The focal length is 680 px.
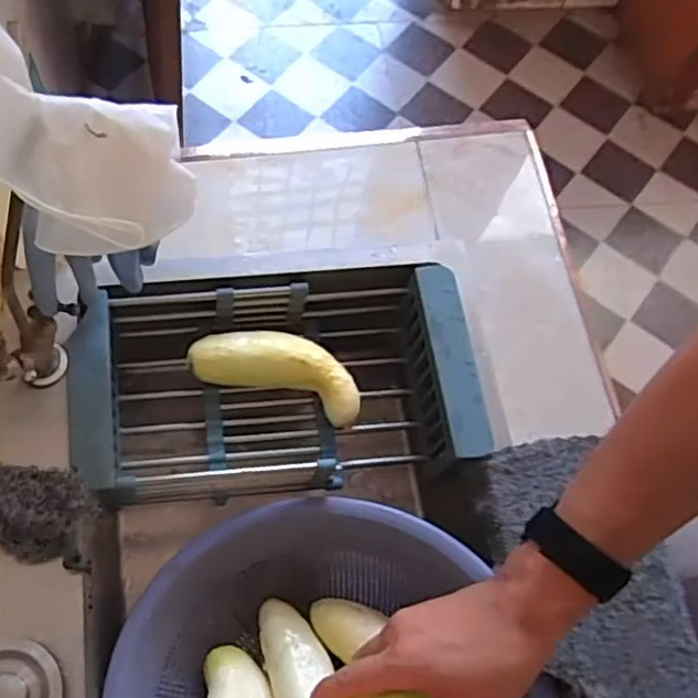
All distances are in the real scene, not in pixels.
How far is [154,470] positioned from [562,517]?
0.362m

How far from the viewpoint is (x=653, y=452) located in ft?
1.410

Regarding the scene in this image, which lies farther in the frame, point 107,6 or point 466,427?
point 107,6

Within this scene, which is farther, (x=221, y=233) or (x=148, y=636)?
(x=221, y=233)

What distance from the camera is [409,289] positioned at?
2.321ft

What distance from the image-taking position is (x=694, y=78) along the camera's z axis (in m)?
1.944

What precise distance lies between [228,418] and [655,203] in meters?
1.444

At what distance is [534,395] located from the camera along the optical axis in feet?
2.160

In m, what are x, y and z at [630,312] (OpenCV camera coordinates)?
(0.576, -0.063, 1.620)

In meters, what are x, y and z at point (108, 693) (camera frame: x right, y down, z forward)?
(-0.202, 0.291, 0.520)

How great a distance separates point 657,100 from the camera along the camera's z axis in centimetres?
194.3

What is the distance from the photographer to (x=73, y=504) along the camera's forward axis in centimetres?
49.1

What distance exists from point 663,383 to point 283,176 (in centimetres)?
42.7

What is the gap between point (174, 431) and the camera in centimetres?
64.5

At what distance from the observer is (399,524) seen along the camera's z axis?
24.53 inches

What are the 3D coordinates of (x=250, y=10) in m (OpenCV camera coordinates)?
(-0.265, -0.829, 1.786)

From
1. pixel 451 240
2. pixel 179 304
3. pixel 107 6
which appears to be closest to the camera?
pixel 179 304

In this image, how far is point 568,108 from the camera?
1876 mm

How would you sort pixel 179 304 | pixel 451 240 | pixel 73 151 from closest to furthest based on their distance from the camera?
pixel 73 151 → pixel 179 304 → pixel 451 240

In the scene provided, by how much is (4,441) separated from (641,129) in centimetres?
176.4

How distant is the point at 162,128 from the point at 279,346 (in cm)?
25.6

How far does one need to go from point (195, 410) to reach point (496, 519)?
0.293 metres

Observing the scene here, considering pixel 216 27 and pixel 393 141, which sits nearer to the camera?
pixel 393 141
